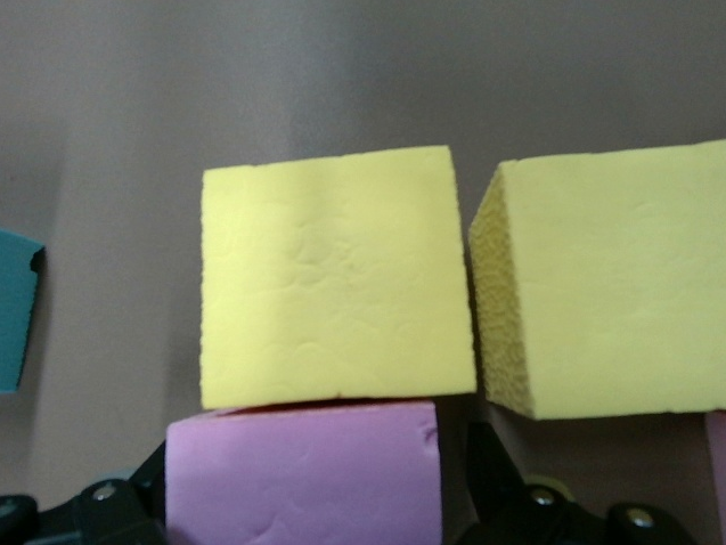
1. Report the depth value at the lilac block at <303, 471>.
0.095 meters
2. the spot at pixel <625, 33> or the spot at pixel <467, 330> nearer to camera
the spot at pixel <467, 330>
3. As seen in the photo, which lies farther from the camera: the spot at pixel <350, 127> or the spot at pixel <179, 431>?
the spot at pixel <350, 127>
4. Distance from the lilac block at <303, 471> to the spot at pixel <367, 195>?
0.064 meters
5. Could you estimate how far the spot at pixel <508, 224> is from the camera?
0.101 meters
